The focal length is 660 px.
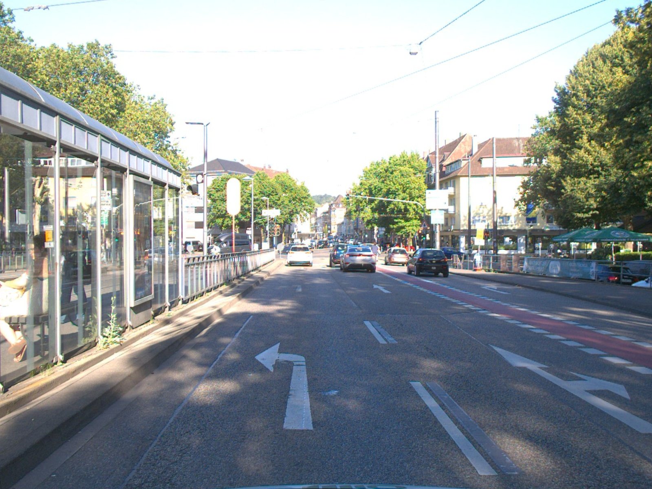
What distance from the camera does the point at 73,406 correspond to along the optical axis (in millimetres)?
5595

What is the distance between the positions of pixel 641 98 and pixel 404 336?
25.5 m

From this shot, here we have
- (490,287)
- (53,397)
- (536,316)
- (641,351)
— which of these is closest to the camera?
(53,397)

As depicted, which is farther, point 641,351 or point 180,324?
point 180,324

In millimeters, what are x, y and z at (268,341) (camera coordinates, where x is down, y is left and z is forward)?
(1478, 914, 10477)

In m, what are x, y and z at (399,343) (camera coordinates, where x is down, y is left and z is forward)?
(1.49, -1.16, 10.39)

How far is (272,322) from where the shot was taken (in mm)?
13146

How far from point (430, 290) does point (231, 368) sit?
16.2 m

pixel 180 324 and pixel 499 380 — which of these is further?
pixel 180 324

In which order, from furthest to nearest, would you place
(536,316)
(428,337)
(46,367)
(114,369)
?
(536,316)
(428,337)
(114,369)
(46,367)

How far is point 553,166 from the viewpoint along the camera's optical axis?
180 ft

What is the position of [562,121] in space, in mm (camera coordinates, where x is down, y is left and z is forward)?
(-9881, -19886, 55517)

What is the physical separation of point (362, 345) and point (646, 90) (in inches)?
1075

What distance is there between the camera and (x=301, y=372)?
804cm

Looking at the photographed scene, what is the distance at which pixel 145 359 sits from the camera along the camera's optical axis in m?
7.92

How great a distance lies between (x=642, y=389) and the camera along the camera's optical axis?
24.0 ft

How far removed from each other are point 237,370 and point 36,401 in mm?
2700

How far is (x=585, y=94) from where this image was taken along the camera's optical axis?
53911 mm

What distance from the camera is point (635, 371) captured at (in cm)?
832

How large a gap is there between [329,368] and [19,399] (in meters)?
3.82

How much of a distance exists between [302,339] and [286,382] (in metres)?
3.51

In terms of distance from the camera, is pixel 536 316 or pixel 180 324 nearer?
pixel 180 324

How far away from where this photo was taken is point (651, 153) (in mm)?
30919
